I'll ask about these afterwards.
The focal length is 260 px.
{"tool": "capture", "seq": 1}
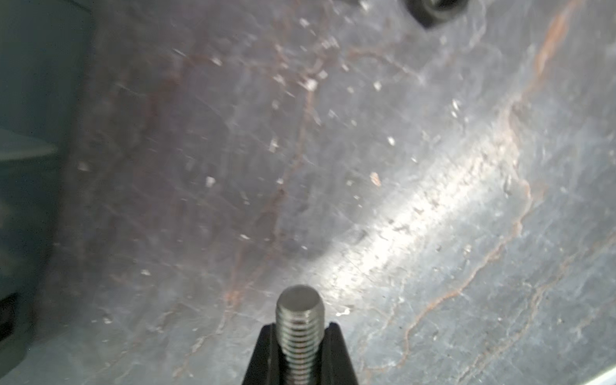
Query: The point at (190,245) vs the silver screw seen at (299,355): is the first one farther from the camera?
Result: yep
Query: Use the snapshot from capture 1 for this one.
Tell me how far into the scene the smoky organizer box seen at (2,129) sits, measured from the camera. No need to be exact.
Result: 11cm
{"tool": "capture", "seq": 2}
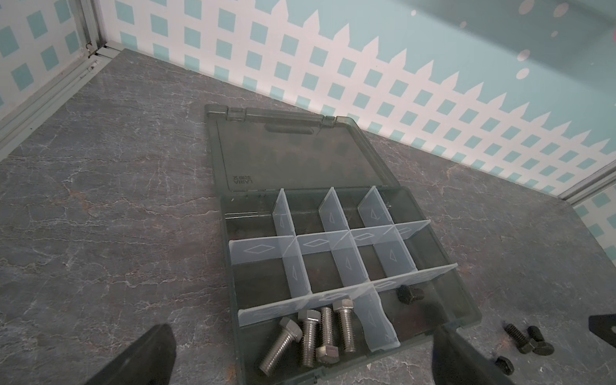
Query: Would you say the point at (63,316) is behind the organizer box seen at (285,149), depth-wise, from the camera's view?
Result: nope
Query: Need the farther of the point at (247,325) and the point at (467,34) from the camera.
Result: the point at (467,34)
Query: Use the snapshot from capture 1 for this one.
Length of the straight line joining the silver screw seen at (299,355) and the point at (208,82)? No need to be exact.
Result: 12cm
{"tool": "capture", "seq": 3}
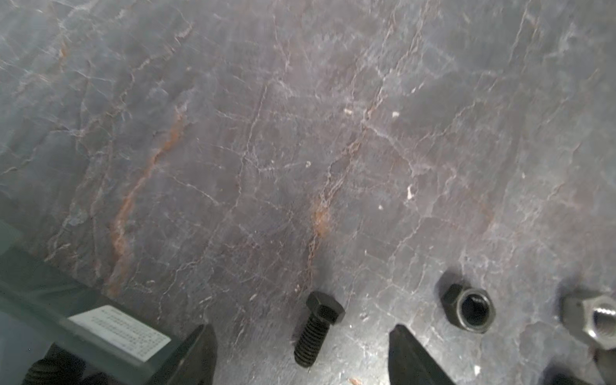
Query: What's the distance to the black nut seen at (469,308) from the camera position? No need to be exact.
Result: 14cm
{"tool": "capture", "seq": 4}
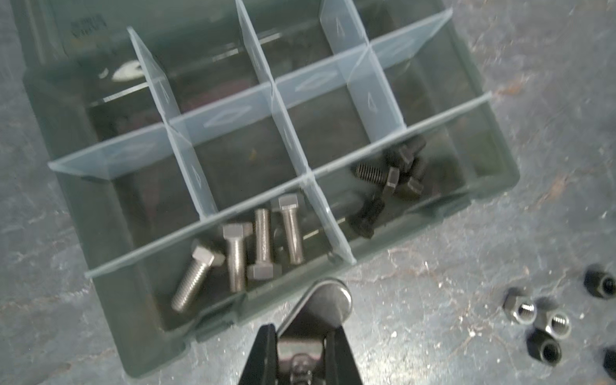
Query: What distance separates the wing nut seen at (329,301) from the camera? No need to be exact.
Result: 9cm
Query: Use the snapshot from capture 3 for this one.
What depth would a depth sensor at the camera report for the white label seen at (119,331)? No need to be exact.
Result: 11cm
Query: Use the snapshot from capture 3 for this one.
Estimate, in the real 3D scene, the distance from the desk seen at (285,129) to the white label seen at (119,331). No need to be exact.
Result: 12cm
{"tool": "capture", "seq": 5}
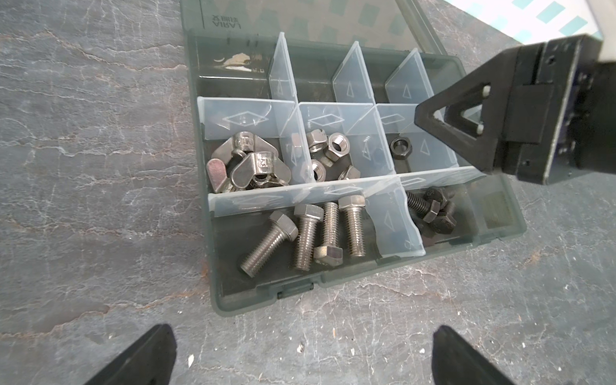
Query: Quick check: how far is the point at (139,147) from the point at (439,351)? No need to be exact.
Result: 23cm
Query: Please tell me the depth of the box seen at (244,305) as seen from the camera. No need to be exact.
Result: 16cm
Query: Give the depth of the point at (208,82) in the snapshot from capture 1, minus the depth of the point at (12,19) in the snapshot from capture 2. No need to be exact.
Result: -22cm
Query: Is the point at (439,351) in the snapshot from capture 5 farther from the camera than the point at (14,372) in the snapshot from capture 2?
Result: nope
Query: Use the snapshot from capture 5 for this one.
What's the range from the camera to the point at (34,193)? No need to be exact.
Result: 17cm
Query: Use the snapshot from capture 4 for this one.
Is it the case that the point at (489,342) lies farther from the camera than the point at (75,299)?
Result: yep
